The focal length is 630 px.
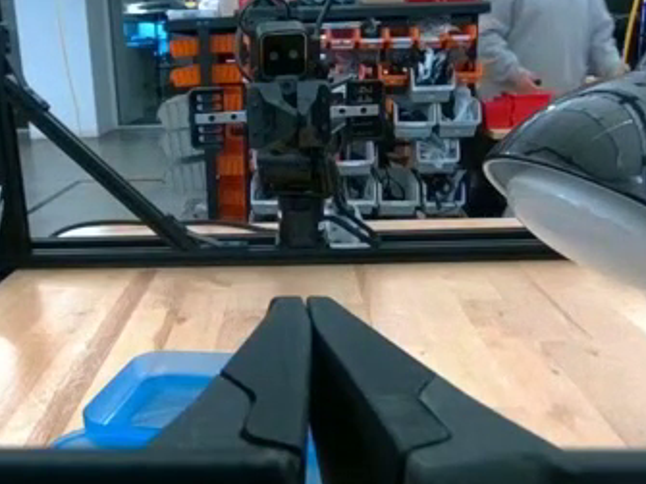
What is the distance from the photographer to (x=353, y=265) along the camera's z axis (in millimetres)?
744

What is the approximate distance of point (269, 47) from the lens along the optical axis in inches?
22.81

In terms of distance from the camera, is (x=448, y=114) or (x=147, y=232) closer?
(x=147, y=232)

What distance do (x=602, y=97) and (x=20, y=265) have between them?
0.66m

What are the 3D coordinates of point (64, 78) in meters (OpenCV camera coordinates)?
(-1.928, -1.224, 4.446)

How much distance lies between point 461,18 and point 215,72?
956 mm

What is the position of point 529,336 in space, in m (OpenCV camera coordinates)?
(0.176, 0.081, 0.577)

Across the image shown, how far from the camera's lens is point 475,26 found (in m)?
2.14

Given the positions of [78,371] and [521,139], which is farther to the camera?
[78,371]

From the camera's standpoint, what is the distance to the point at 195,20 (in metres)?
2.35

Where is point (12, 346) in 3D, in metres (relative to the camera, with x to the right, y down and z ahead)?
(-0.283, 0.096, 0.546)

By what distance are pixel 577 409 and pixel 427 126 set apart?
1.79m

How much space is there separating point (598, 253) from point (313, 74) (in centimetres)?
37.5

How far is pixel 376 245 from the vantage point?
2.462 ft

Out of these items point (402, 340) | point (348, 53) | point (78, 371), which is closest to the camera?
point (78, 371)

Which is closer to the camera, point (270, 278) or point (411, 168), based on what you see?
point (270, 278)

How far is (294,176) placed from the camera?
2.372ft

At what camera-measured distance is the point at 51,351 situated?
536mm

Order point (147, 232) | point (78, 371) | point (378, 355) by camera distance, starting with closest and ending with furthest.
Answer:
point (378, 355) → point (78, 371) → point (147, 232)

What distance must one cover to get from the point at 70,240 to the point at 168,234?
14.3cm

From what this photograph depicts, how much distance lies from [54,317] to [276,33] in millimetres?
352

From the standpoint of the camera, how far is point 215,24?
2.33m

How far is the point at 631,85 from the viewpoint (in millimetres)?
294
